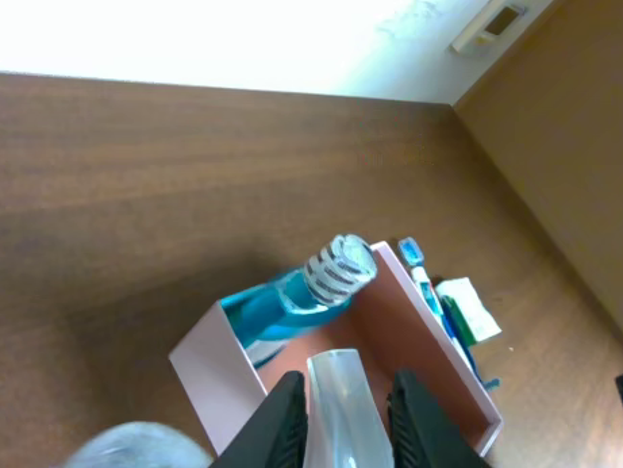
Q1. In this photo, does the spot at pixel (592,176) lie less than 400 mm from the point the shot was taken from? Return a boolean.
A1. false

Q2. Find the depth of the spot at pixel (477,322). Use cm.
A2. 53.4 cm

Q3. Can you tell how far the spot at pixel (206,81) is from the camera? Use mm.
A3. 553 mm

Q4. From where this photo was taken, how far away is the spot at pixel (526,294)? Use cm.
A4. 71.6 cm

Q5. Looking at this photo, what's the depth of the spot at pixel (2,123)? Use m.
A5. 0.383 m

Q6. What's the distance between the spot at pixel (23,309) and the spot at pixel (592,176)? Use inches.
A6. 37.8 in

